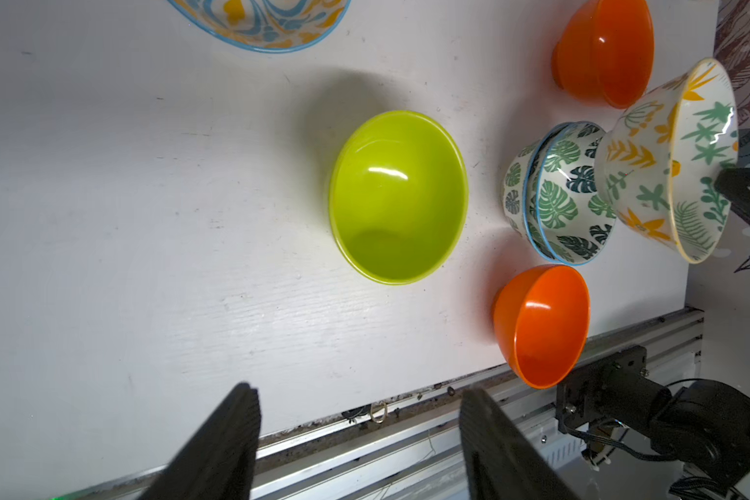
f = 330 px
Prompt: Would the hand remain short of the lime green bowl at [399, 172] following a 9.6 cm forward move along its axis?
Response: yes

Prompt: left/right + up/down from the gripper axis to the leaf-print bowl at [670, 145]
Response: 17.7 cm to the right / 3.6 cm up

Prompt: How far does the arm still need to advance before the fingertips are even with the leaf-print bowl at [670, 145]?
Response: 12.2 cm

